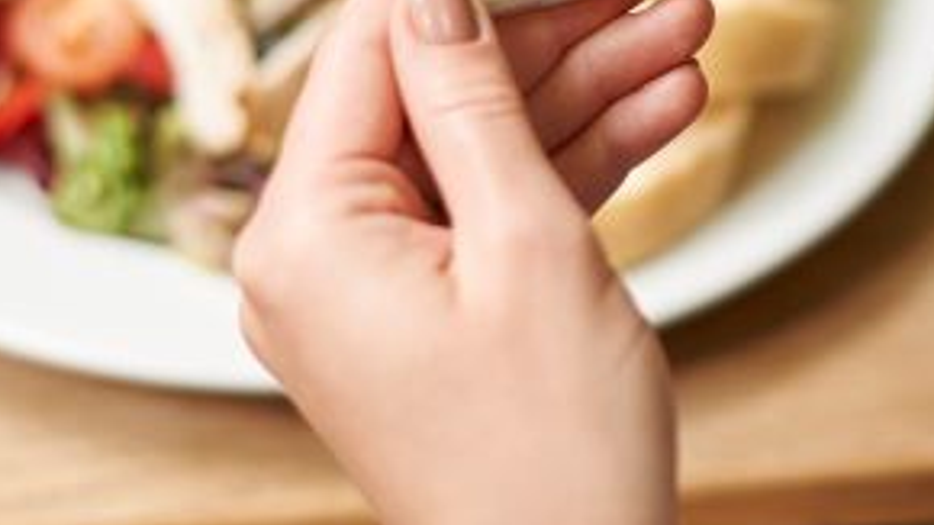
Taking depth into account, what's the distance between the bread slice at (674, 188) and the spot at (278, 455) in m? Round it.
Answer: 0.11
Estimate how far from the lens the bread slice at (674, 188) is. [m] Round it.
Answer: 0.78
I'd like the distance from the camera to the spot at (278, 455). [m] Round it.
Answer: 0.76
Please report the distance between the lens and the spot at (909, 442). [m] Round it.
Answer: 0.77
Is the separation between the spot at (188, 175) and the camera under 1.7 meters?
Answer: yes
